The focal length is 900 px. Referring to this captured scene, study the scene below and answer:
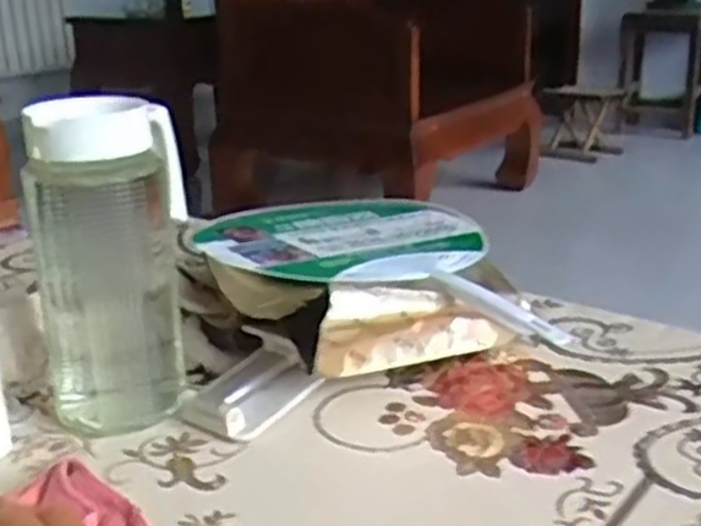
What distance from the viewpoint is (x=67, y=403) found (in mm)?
584

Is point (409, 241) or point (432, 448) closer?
point (432, 448)

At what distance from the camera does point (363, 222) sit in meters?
0.738

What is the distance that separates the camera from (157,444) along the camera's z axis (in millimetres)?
563

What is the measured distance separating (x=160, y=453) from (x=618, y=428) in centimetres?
29.1

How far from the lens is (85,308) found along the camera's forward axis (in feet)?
1.865

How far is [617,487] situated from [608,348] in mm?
192

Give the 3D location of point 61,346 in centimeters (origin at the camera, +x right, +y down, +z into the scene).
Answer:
(-18.5, 5.4, 57.7)

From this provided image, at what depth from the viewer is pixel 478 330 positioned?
64.6 centimetres

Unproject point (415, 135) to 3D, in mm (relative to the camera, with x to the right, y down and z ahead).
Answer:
(167, -329, 2320)

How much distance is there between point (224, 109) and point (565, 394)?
2301 millimetres

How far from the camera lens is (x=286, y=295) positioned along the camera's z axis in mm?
584

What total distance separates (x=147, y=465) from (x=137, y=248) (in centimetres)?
13.3

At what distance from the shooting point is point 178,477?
0.529 metres

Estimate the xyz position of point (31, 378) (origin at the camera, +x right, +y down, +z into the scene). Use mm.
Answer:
(-214, 78, 606)

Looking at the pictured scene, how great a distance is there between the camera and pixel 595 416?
59.2 centimetres

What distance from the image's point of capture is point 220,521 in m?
0.489

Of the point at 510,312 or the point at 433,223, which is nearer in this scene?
the point at 510,312

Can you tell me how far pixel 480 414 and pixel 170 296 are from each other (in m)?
0.217

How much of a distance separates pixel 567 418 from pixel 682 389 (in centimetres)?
9.8

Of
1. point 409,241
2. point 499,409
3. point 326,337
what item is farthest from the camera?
point 409,241

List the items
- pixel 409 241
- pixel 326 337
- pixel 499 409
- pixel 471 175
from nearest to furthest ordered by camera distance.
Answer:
pixel 326 337, pixel 499 409, pixel 409 241, pixel 471 175
